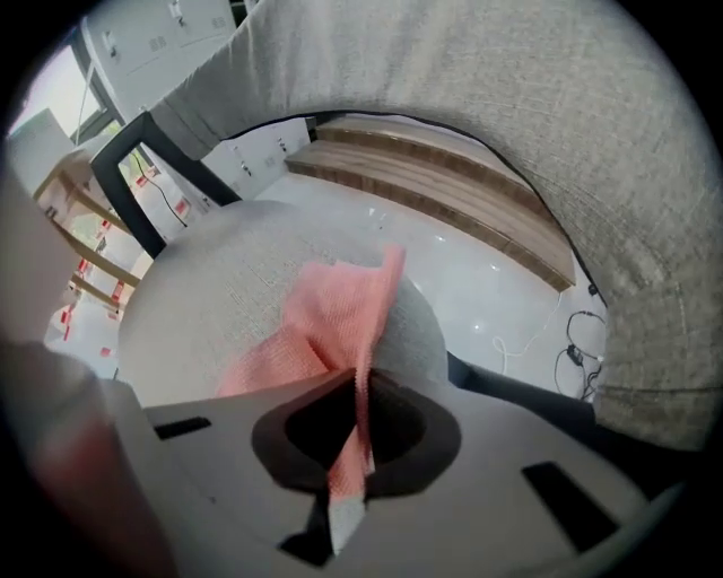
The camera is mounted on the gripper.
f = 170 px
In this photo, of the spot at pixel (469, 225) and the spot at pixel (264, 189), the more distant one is the spot at pixel (264, 189).
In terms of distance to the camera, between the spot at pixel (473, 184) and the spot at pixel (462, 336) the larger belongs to the spot at pixel (473, 184).
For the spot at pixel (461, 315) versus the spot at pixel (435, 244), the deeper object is the spot at pixel (435, 244).
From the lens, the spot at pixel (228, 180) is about 749 mm away.
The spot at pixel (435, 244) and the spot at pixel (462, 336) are 429 mm apart.
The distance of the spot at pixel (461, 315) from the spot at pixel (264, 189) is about 1381 mm.
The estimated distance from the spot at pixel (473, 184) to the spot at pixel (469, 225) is 291 mm.
